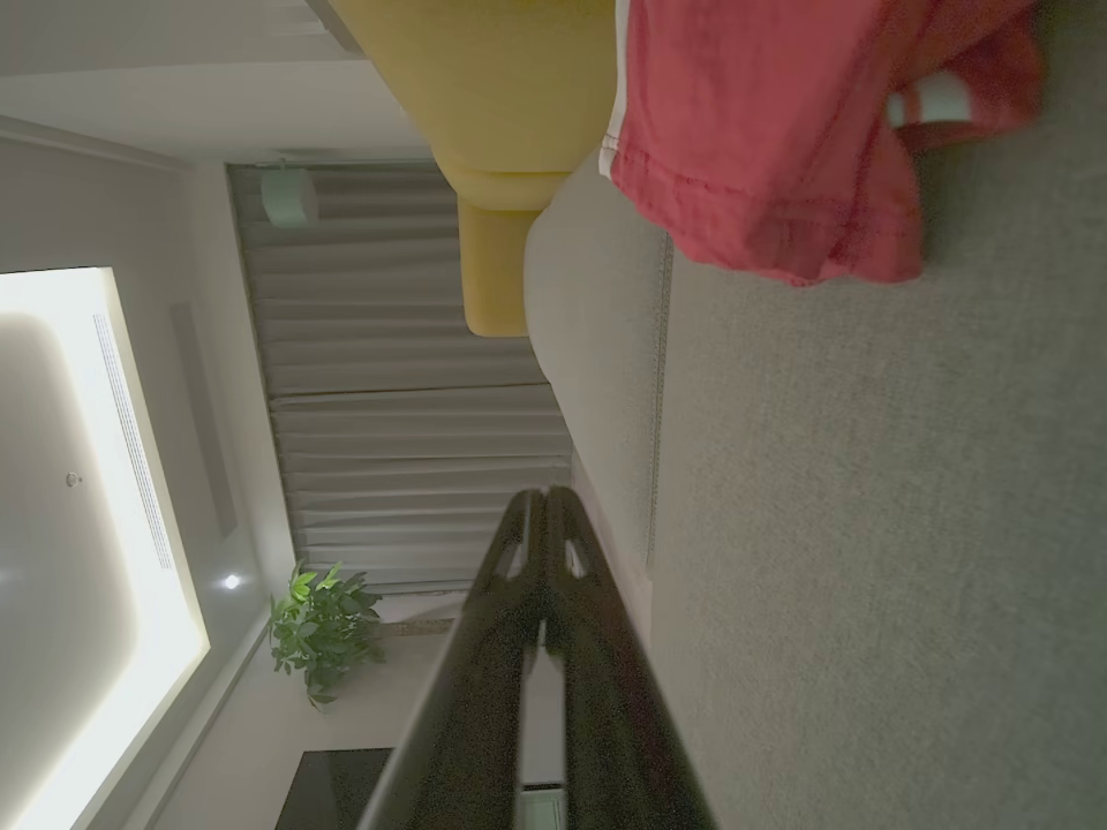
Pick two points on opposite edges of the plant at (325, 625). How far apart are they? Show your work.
Real size: about 73.9 cm
Endpoints: (323, 579), (330, 701)
Apparent size = sqrt((330 - 323)^2 + (701 - 579)^2) = 122 px
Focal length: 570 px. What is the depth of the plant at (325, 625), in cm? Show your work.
Depth = focal length * real size / apparent size = 570 * 73.9 / 122 = 345.3 cm
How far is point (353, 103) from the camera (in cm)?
200.7
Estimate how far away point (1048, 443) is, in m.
0.119
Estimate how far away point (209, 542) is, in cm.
356.5
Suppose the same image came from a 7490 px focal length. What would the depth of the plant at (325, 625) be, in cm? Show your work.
Depth = focal length * real size / apparent size = 7490 * 73.9 / 122 = 4537.0 cm
